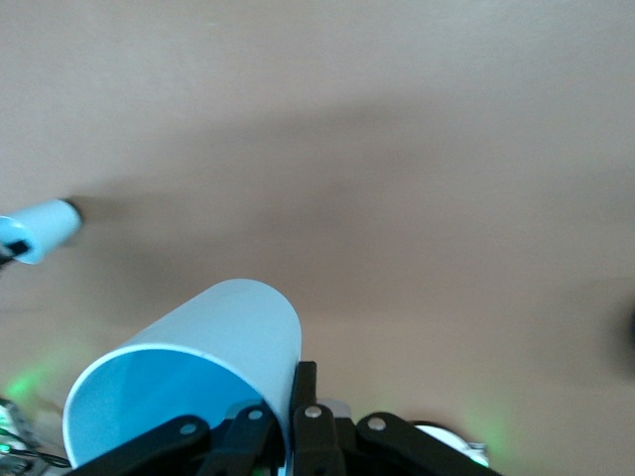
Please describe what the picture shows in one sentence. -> The picture shows black mechanical gripper parts at a light blue cup in front of a plain, softly shadowed surface, with another light blue object at the left and faint green light near the lower edge.
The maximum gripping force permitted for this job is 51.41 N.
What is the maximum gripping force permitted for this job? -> 51.41 N
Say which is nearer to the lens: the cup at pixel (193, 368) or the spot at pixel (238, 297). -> the spot at pixel (238, 297)
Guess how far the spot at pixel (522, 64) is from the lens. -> around 386 mm
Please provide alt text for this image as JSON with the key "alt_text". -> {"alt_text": "A light blue cup beside black gripper fingers against a plain greyish-beige surface, with a similar blue object at the left edge."}
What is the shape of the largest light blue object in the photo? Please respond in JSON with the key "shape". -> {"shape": "cylindrical"}
